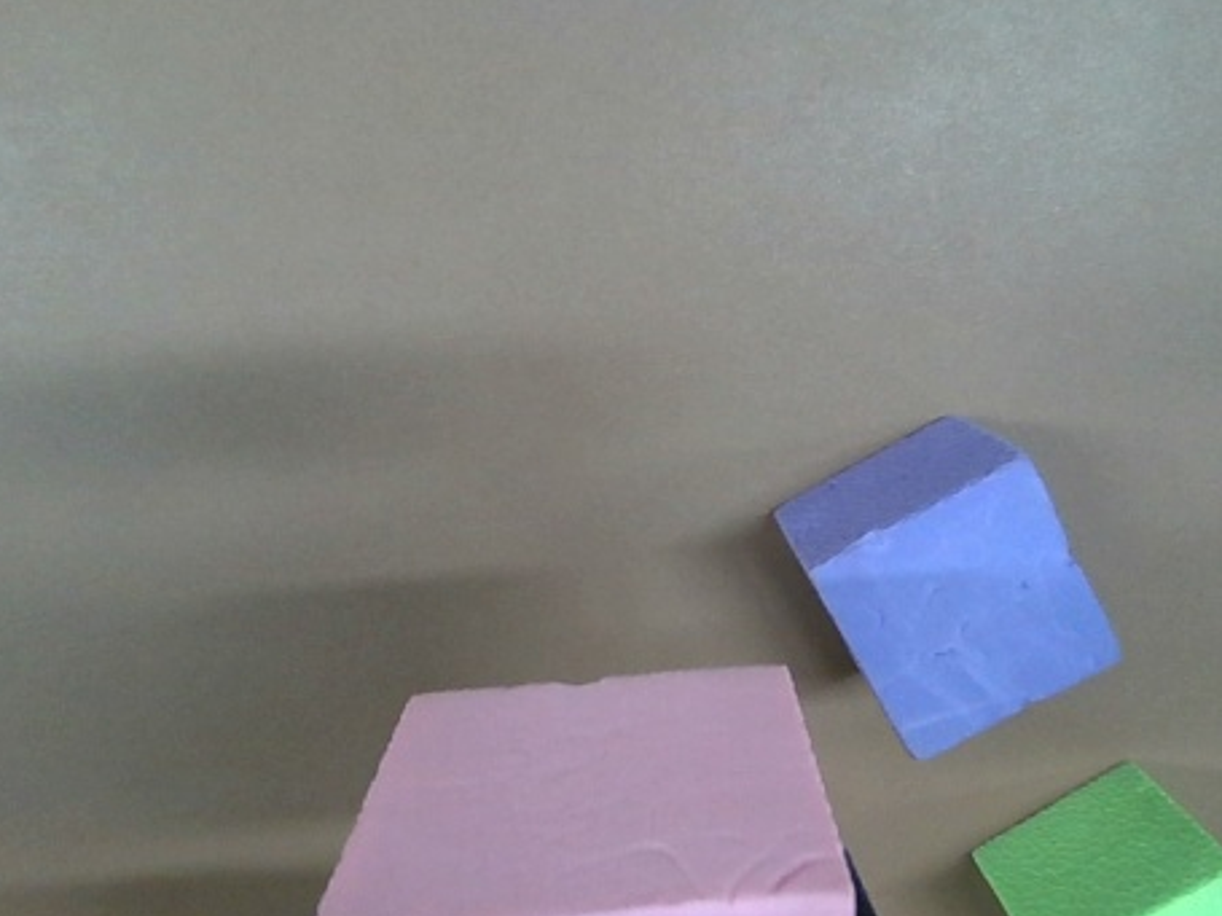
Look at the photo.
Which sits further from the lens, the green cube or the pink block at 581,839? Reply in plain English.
The green cube, I'd say.
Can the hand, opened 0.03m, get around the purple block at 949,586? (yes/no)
no
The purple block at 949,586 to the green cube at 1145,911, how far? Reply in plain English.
About 0.111m apart.
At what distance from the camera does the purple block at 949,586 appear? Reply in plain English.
0.246m or so.
